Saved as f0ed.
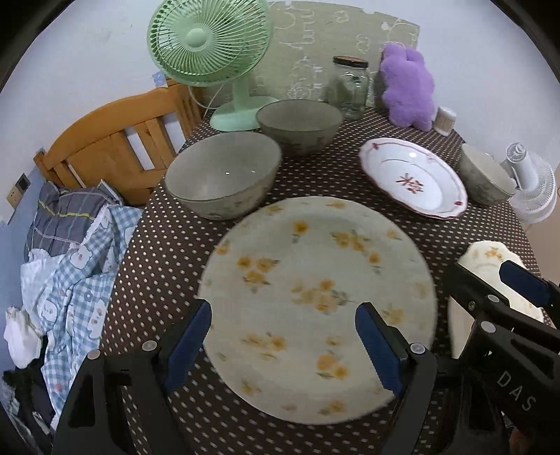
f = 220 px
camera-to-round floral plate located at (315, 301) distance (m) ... 0.19
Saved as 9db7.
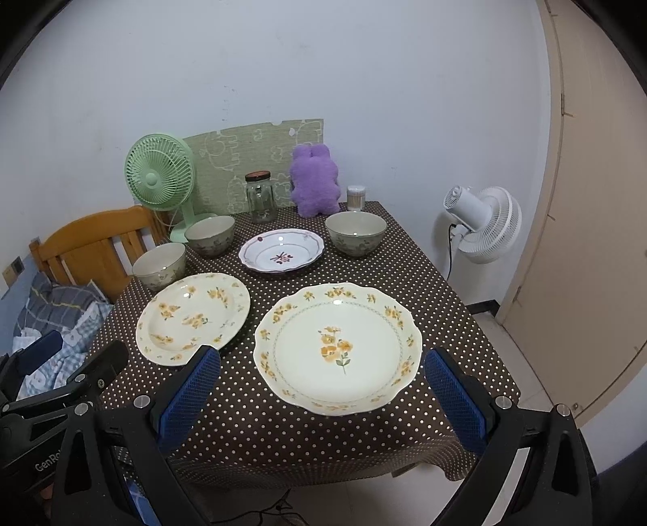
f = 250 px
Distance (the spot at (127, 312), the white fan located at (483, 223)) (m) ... 1.00
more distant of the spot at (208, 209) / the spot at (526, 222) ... spot at (526, 222)
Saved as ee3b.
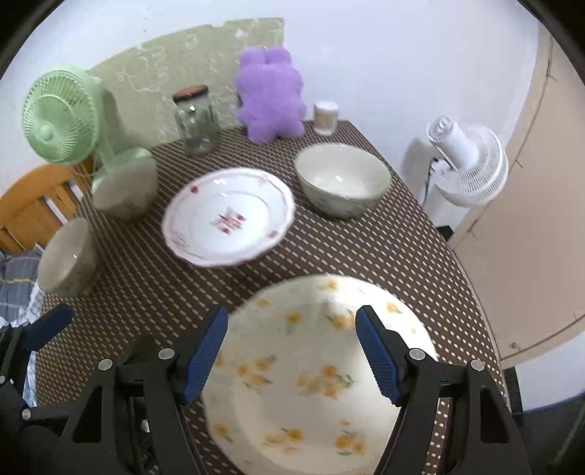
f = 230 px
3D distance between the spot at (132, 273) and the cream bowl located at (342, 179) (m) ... 0.33
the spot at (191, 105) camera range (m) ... 0.33
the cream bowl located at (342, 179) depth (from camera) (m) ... 0.32
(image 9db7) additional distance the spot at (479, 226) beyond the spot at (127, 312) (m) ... 0.29
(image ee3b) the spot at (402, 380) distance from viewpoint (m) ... 0.06
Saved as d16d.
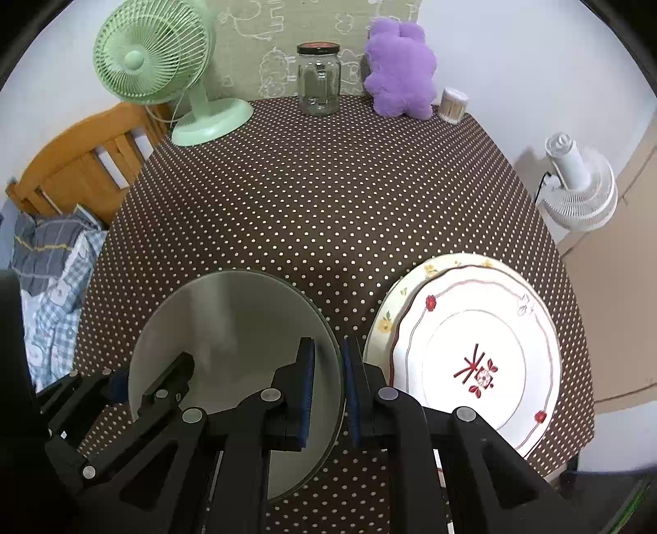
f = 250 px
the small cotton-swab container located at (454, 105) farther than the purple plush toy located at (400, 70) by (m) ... 0.05
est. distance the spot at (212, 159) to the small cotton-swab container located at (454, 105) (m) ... 0.46
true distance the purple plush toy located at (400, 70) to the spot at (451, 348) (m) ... 0.45
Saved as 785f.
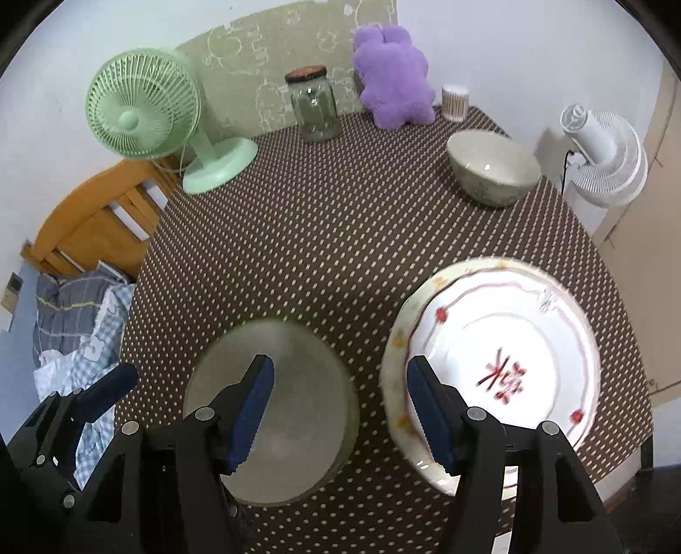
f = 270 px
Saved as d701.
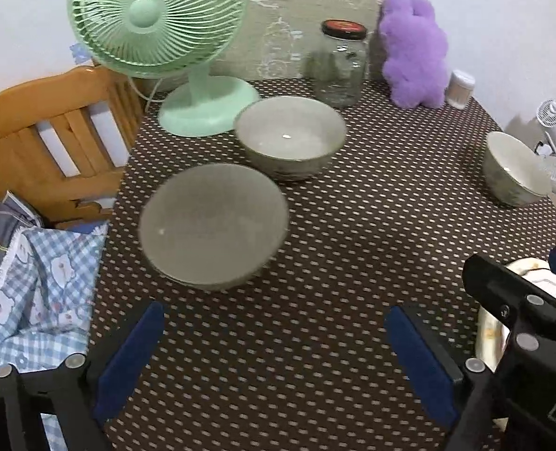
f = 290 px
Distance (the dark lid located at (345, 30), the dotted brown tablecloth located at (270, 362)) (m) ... 0.42
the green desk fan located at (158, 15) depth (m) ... 0.21
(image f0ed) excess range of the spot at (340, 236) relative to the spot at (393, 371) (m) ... 0.15
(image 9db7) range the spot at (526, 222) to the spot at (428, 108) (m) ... 0.82
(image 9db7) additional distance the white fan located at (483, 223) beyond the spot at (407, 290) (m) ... 0.25
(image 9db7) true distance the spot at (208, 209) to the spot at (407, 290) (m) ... 0.67
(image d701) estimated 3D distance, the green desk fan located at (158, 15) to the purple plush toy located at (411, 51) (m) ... 0.40
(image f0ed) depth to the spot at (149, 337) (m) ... 0.18
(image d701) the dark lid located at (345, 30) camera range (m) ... 0.34
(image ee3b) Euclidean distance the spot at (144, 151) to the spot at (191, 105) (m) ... 0.20
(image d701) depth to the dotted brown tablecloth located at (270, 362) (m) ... 0.23
